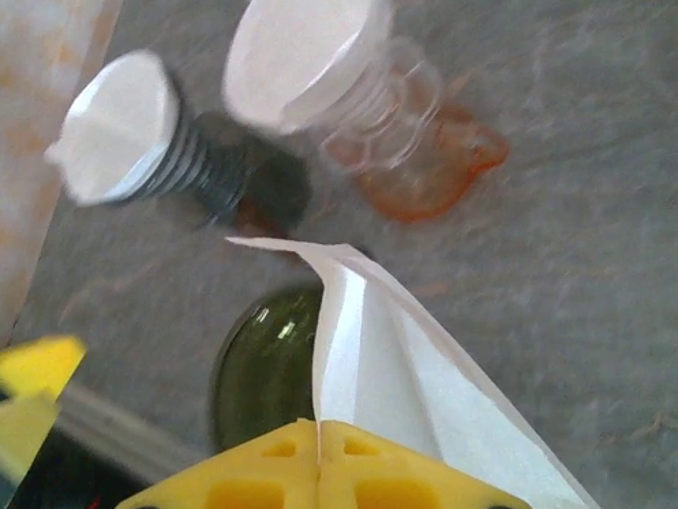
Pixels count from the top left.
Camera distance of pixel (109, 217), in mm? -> Somewhere near 640 millimeters.
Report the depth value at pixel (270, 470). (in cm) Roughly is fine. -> It's roughly 7 centimeters from the lens.
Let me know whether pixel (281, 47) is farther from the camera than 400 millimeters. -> No.
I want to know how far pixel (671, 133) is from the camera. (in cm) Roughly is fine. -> 35 centimeters.
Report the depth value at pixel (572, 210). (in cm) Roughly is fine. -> The camera is 37 centimeters from pixel (572, 210).
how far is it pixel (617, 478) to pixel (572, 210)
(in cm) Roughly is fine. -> Approximately 17 centimeters.
